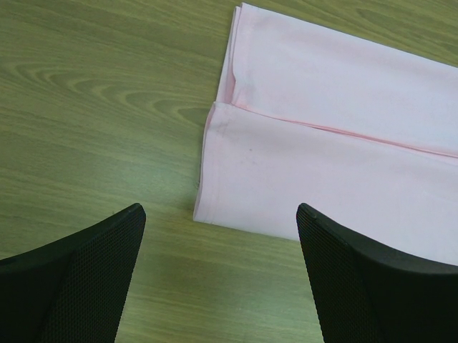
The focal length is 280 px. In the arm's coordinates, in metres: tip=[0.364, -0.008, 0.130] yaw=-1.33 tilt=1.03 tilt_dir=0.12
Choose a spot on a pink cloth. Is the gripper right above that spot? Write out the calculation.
Pink cloth: at (336, 121)
Spot straight below the gripper: (201, 211)
Offset right in the image ≈ 0.141 m
Offset up in the image ≈ 0.094 m
Image right, in the arm's axes = (cos(yaw), sin(yaw)) = (cos(-1.33), sin(-1.33)) = (0.238, -0.971)
Image up, in the arm's axes = (-sin(yaw), cos(yaw)) = (0.971, 0.238)
Move = offset right × image right + offset up × image up = 0.141 × (0.238, -0.971) + 0.094 × (0.971, 0.238) = (0.125, -0.115) m
New position = tip + move = (0.364, -0.008) + (0.125, -0.115) = (0.489, -0.123) m
Distance to move = √(0.125² + (-0.115)²) = 0.170 m
Lined up (within 0.02 m)? 0.170 ≥ 0.02, so no
